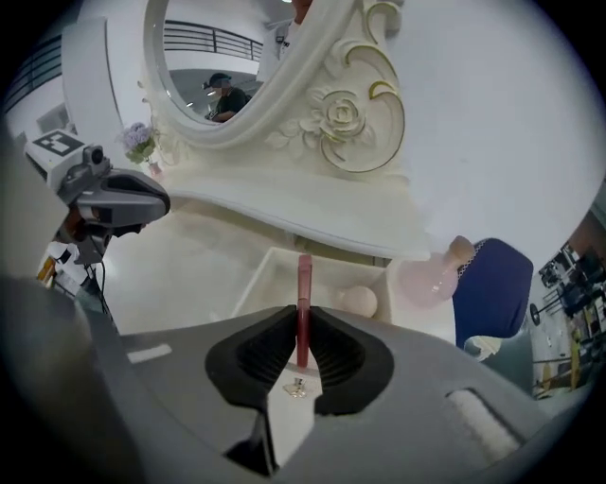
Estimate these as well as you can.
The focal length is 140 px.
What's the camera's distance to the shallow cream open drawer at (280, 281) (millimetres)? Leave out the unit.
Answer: 194
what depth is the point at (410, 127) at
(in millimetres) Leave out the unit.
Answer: 130
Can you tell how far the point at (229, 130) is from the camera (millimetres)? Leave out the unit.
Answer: 209
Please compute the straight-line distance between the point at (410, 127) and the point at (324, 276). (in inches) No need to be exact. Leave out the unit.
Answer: 9
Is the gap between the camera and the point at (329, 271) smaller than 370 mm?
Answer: Yes
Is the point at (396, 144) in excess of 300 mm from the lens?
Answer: No
